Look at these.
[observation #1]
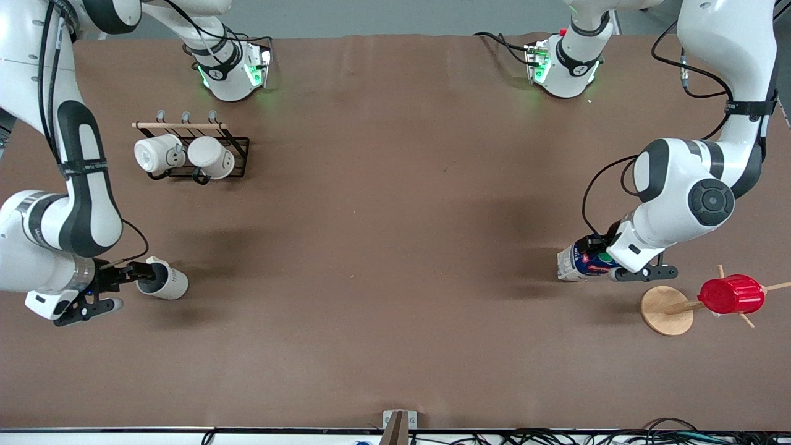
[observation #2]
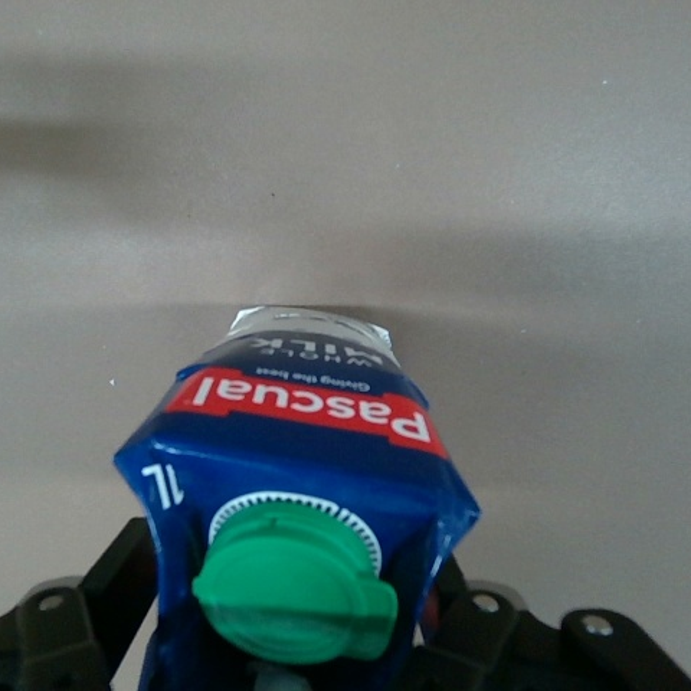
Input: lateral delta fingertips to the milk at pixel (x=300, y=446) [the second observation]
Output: 0.7cm to the right
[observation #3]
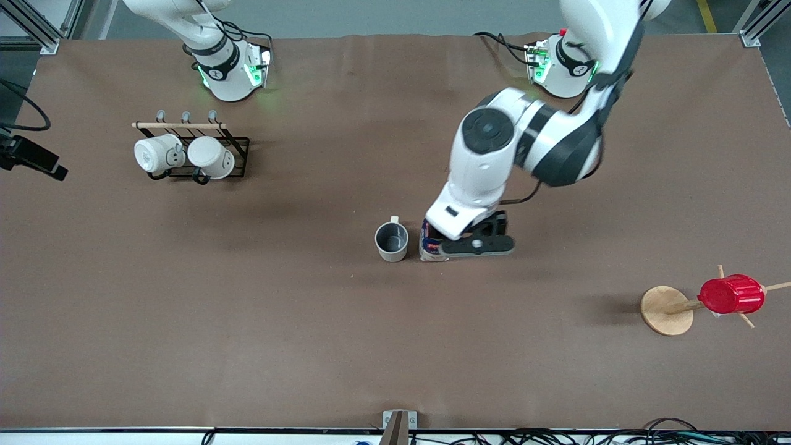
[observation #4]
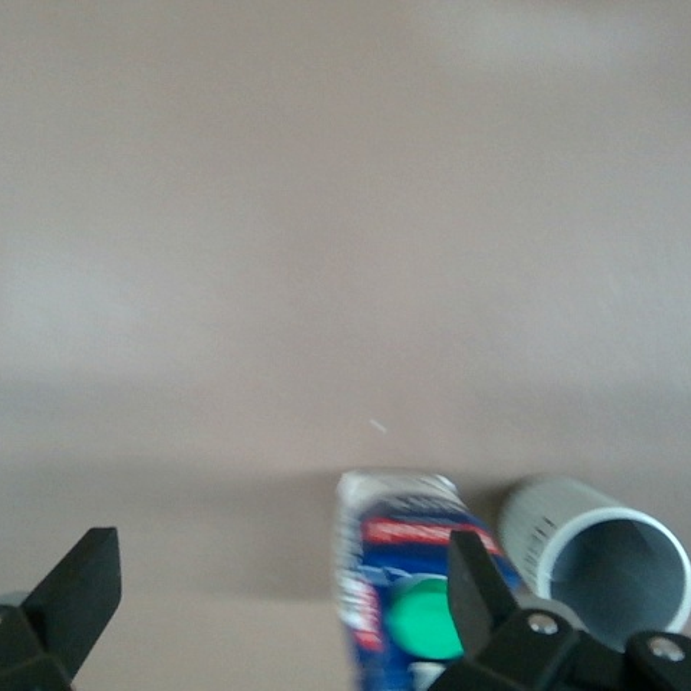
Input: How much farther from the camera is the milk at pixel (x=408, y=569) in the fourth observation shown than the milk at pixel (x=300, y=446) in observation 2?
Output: 14.6cm
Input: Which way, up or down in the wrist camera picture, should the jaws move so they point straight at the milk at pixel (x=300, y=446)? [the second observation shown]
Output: up
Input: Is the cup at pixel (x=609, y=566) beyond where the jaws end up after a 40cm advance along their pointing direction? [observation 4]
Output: nope
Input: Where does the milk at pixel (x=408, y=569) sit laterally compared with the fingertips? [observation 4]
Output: 5.1cm to the right
